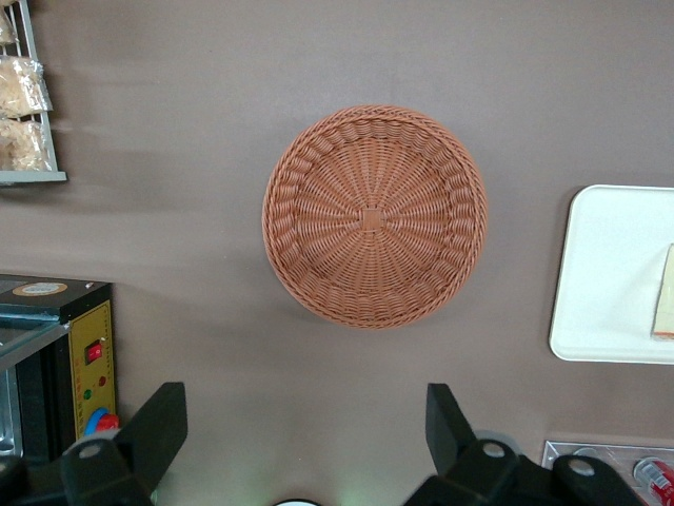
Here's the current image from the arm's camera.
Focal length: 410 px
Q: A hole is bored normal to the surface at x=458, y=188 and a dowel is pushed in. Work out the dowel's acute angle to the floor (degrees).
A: 30
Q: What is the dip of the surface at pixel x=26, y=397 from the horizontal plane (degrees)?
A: 1
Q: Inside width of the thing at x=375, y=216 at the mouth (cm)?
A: 27.6
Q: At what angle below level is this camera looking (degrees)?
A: 79
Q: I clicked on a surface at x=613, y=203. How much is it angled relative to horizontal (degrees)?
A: 0
